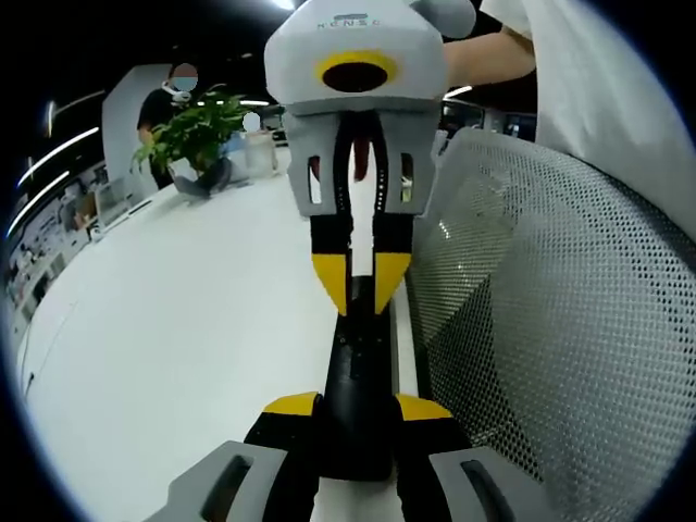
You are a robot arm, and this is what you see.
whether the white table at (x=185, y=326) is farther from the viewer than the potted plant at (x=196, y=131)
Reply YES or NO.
NO.
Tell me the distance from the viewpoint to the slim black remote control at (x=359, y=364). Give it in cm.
About 12.7 cm from the camera.
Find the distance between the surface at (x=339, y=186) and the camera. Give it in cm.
It's about 12.3 cm away.
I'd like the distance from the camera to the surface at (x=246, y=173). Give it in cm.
54.0 cm.
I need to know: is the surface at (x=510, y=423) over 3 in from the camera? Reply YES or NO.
YES.
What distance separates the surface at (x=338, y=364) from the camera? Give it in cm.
I'd estimate 13.0 cm.
